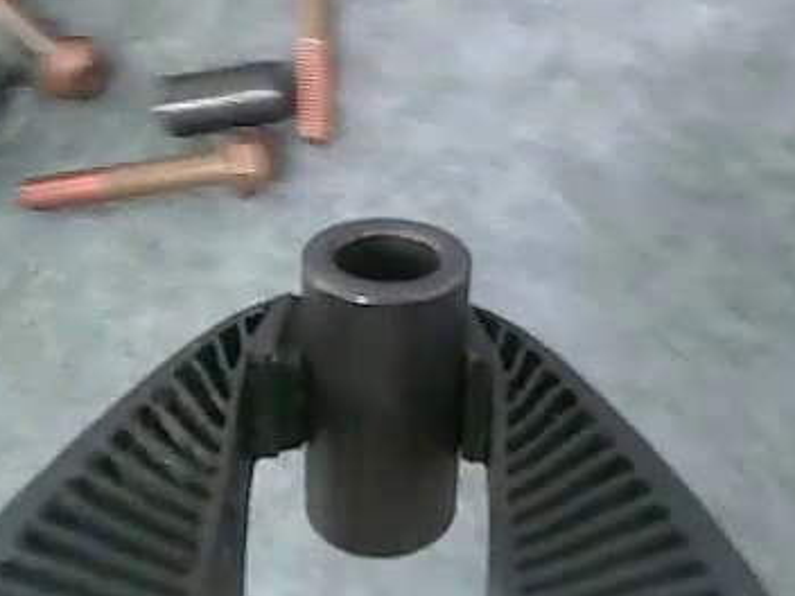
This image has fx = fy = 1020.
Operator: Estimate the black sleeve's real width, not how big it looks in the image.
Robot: 19 mm
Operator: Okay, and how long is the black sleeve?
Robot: 43 mm
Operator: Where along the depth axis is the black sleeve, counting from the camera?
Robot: 123 mm
